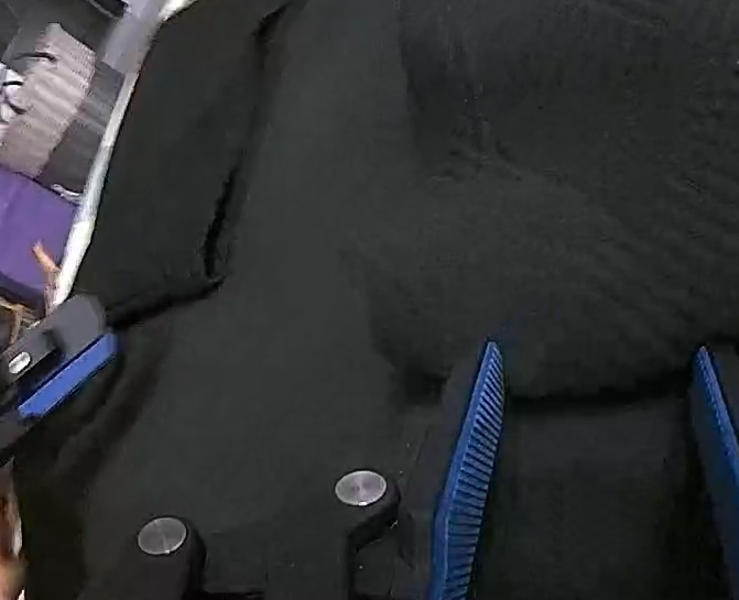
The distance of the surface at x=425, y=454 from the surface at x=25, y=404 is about 0.20 m.
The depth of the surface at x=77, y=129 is 1.61 m.
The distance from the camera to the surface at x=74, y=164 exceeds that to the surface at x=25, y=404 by 1.44 m.
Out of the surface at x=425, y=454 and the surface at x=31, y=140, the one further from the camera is the surface at x=31, y=140.
